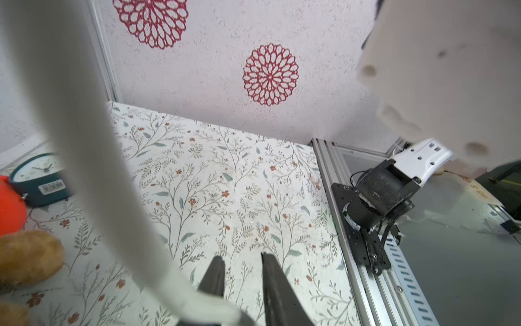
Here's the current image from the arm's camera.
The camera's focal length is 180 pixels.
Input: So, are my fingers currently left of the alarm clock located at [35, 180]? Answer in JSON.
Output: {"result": false}
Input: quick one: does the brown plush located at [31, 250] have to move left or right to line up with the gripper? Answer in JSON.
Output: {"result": "right"}
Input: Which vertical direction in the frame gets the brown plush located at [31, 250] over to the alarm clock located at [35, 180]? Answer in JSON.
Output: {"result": "up"}
